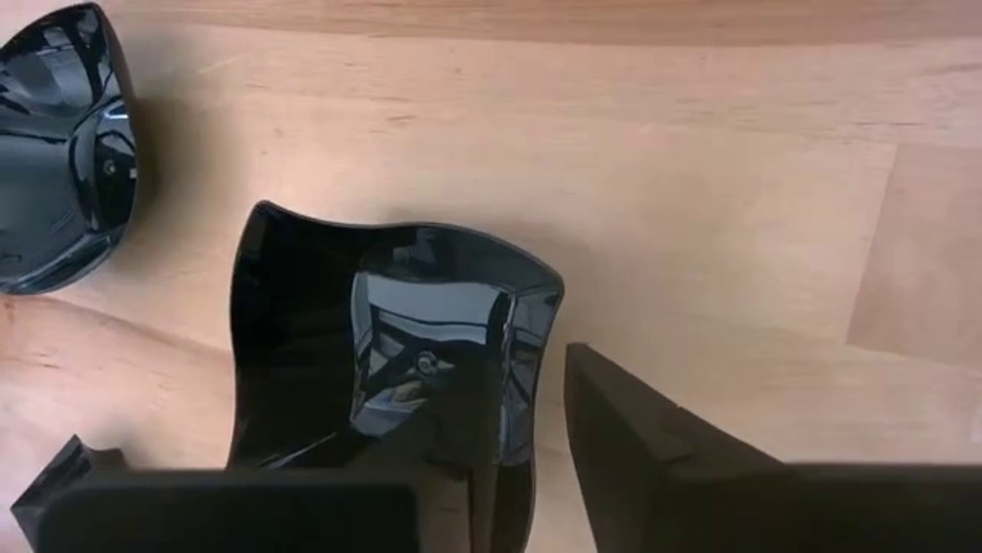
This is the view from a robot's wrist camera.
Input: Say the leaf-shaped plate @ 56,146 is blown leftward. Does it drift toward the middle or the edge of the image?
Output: the edge
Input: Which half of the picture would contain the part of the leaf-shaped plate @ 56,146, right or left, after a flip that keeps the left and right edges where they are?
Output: left
